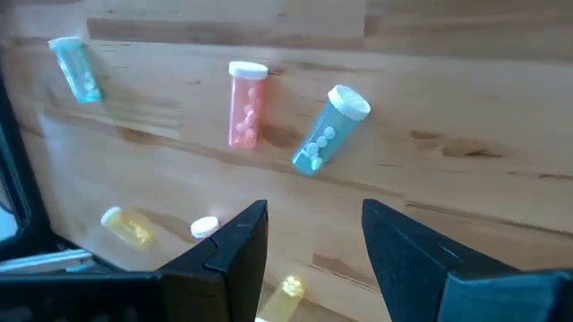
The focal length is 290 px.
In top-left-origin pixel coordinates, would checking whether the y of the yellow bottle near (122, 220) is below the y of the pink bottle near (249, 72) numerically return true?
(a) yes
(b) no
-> (b) no
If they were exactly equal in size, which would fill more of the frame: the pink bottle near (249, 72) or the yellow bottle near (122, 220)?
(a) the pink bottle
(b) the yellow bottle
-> (a) the pink bottle
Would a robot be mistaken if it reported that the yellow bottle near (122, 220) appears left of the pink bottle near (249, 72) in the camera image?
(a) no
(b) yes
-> (a) no
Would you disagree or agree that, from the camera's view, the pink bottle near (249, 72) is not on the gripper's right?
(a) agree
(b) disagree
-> (a) agree
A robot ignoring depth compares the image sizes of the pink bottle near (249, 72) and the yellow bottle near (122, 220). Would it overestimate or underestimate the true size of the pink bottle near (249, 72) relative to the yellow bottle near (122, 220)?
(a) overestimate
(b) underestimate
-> (a) overestimate
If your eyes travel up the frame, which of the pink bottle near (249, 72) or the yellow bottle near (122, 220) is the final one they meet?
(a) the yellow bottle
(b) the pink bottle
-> (b) the pink bottle
